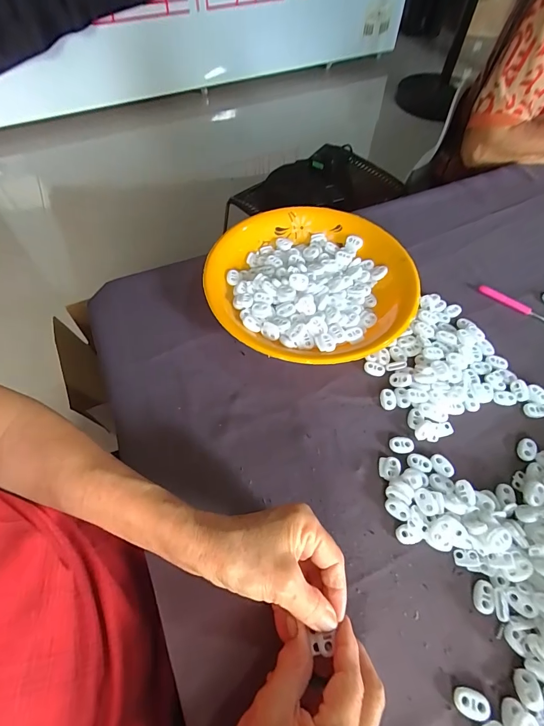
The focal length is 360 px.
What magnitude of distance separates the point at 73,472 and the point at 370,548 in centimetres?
24.1

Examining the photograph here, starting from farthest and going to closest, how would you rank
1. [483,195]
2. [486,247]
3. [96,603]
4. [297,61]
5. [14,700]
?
[297,61] → [483,195] → [486,247] → [96,603] → [14,700]

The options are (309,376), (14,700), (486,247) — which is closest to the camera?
(14,700)

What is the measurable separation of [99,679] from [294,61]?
2.740m

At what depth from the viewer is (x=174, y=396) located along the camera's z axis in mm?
374

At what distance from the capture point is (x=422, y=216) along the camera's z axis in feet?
1.796

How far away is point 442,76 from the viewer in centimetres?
200.0

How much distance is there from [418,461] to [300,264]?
0.258 meters

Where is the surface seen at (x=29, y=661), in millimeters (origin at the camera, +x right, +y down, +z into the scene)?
(-136, 167, 203)

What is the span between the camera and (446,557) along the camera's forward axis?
0.979 feet

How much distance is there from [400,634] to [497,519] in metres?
0.123

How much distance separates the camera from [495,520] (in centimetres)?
29.8

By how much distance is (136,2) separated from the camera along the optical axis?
1.741 m

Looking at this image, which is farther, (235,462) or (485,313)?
(485,313)

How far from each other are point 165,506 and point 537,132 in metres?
0.802

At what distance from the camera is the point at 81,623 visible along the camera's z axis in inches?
9.85

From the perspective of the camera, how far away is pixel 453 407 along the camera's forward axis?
366mm

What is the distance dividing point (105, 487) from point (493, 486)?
33.0 centimetres

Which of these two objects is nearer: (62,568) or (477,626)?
(62,568)

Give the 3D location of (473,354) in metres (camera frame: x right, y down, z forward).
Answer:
(0.224, -0.010, 0.402)

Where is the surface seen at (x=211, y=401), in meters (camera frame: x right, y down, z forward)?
(-0.062, 0.040, 0.371)

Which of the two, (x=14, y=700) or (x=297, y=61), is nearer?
(x=14, y=700)

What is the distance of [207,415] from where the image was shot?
1.191 feet
